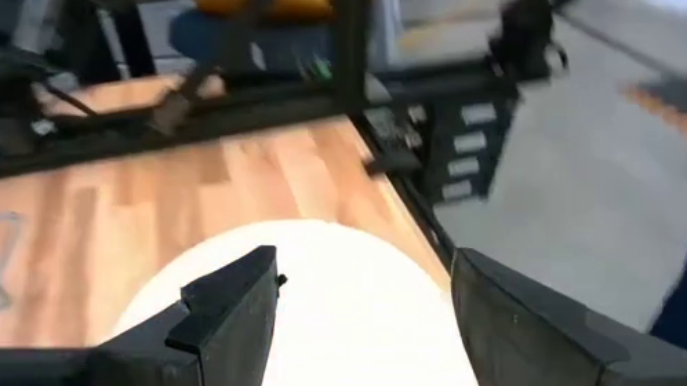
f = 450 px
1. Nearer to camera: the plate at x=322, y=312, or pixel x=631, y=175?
The plate at x=322, y=312.
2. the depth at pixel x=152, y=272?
15 in.
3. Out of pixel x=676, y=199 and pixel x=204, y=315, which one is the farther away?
Pixel x=676, y=199.
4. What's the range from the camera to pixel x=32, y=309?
13 in.
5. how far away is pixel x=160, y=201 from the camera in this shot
17 in.
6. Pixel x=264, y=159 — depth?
19 in.
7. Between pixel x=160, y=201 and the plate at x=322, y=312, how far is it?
8 in.
